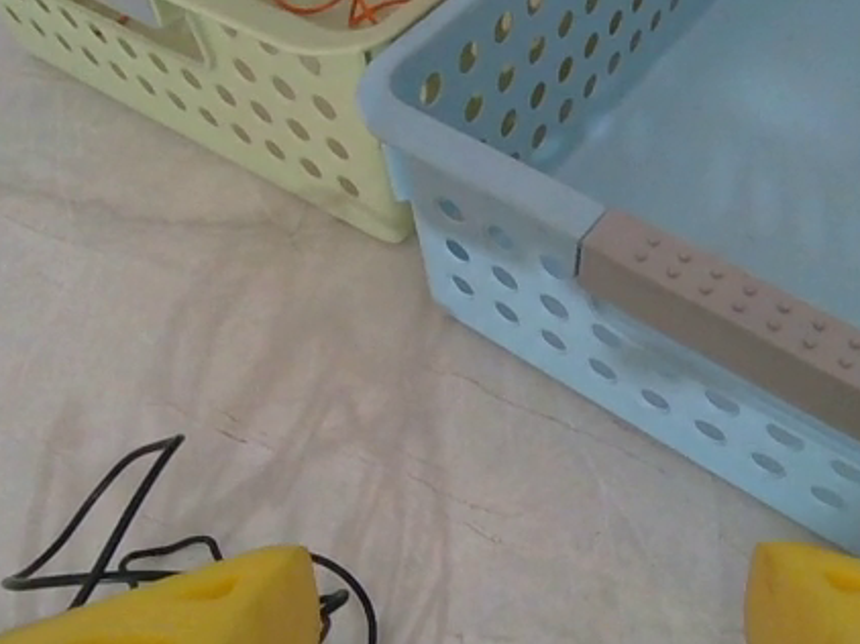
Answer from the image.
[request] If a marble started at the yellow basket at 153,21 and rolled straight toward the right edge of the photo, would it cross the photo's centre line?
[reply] Yes.
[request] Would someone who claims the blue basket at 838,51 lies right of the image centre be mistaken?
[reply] No.
